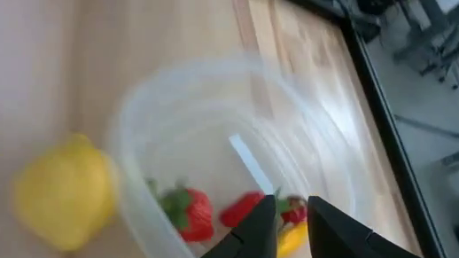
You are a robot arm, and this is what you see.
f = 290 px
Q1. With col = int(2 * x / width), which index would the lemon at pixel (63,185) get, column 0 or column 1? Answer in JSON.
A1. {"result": "column 0"}

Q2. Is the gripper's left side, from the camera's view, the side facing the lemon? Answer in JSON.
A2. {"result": "yes"}

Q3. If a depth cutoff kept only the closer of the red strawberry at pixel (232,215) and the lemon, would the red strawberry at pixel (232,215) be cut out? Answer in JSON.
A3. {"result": "yes"}

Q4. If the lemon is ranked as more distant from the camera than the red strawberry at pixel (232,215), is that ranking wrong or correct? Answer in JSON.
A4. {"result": "wrong"}

